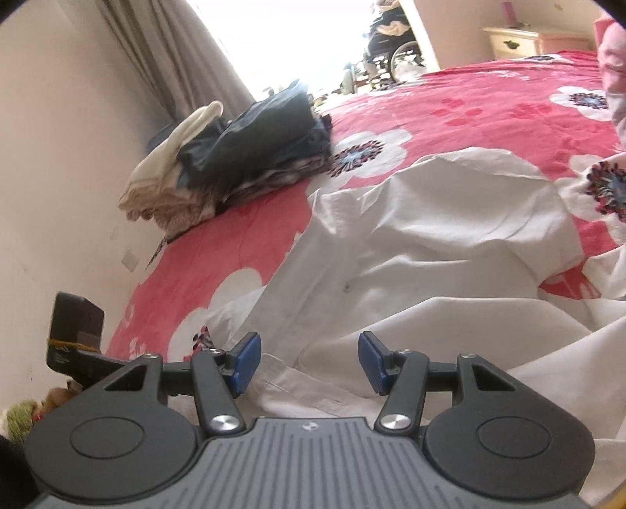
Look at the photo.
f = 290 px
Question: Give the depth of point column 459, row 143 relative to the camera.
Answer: 41 centimetres

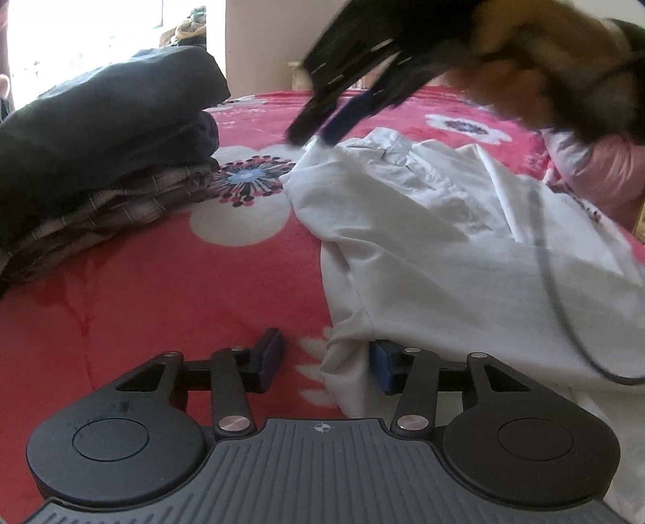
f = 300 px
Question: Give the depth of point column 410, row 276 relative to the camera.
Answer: 17 centimetres

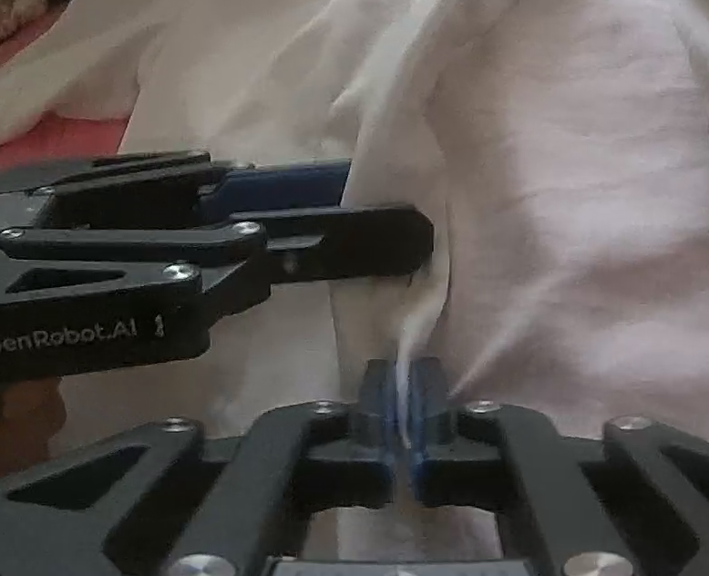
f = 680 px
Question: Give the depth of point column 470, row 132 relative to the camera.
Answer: 17 centimetres

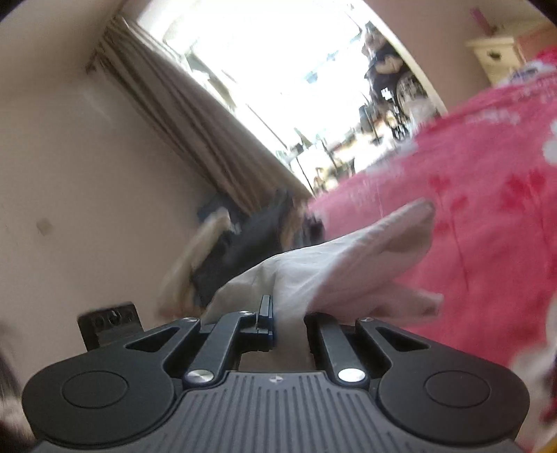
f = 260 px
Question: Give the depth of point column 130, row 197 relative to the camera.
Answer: 158 centimetres

